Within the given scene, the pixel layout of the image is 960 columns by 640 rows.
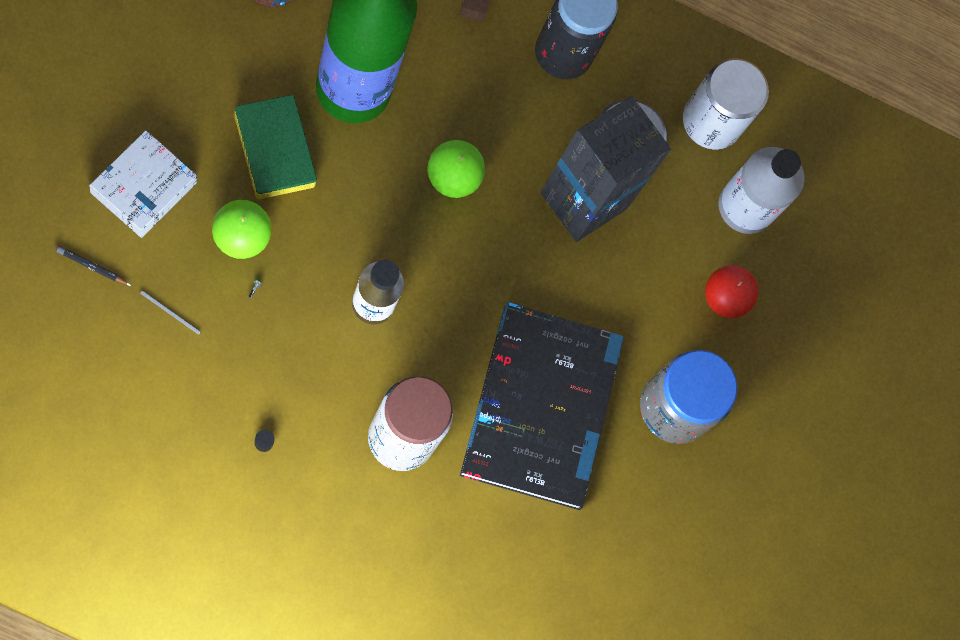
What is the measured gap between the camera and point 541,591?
2.110m

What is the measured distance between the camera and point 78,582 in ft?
6.670

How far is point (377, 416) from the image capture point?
6.651 feet

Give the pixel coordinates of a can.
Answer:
(725, 103)

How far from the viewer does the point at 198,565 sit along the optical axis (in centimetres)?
205.8

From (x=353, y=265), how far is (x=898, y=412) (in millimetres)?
653

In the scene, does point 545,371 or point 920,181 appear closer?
point 545,371

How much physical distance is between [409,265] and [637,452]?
33.3cm

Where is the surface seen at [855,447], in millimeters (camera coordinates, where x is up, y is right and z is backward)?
(-147, 432, -2212)

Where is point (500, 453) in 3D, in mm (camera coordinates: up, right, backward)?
(-147, 23, -2124)

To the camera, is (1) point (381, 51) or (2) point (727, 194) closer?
(1) point (381, 51)

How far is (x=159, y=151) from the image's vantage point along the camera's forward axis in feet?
7.021

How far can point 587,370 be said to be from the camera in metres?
2.165

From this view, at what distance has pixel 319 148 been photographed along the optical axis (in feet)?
7.224

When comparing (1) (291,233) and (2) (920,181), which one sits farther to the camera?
(2) (920,181)

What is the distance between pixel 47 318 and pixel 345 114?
0.405 m

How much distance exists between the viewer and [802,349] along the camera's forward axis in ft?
7.326

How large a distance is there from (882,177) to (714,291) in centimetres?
28.3
